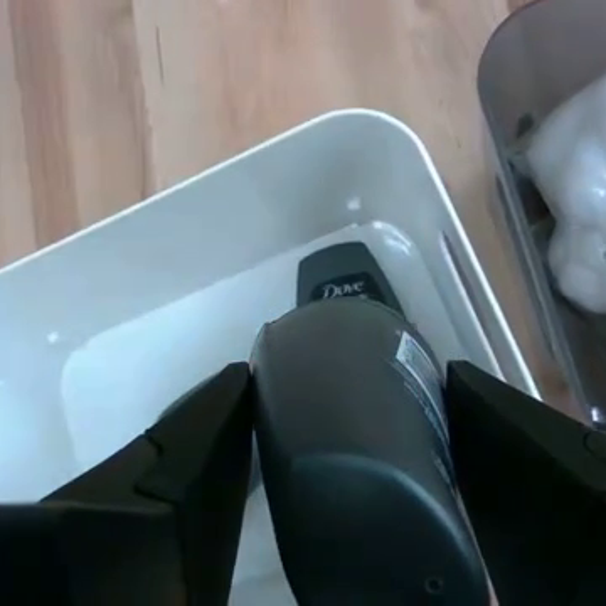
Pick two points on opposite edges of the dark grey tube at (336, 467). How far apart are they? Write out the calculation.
Real span ~ 2.9 cm
Edges: (266, 485), (448, 441)
Apparent span = sqrt((448 - 266)**2 + (485 - 441)**2) = 187 px
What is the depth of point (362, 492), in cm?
7.1
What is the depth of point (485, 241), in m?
0.23
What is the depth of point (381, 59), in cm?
25.0
